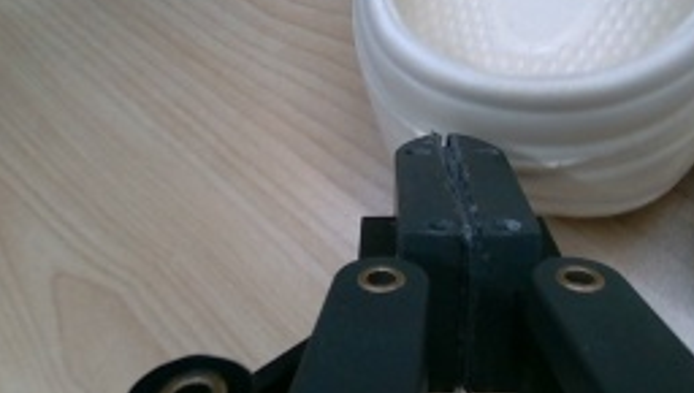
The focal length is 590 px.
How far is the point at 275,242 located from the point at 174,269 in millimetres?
31

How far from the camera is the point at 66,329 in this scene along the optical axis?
0.18 m

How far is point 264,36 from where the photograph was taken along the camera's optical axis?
20.7 centimetres

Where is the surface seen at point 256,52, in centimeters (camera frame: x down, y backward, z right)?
(-5.0, -20.4, -3.1)

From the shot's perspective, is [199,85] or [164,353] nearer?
[164,353]

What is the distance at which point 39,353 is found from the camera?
0.18m

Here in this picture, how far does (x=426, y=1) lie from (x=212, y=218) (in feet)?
0.30

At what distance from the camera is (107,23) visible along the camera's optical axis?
23.4 centimetres

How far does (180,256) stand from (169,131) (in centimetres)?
4.6

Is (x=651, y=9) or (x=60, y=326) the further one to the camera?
(x=60, y=326)

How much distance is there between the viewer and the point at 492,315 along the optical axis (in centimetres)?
7.9

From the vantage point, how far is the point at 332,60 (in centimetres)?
19.3

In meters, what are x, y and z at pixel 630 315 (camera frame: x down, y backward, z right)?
(0.013, -0.064, 0.032)

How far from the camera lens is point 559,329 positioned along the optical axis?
0.06m

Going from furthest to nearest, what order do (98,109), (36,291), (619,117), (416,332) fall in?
(98,109) → (36,291) → (619,117) → (416,332)

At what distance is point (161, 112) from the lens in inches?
8.05

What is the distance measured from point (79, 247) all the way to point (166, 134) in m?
0.04

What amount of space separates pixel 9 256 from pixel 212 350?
81mm

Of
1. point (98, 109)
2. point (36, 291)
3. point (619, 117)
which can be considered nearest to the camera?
point (619, 117)

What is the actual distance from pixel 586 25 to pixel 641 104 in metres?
0.02

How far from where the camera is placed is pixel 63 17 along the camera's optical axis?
0.798ft

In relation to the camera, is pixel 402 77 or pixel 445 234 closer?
pixel 445 234

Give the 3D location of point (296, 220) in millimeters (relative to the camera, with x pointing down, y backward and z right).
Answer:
(7, -171, -14)
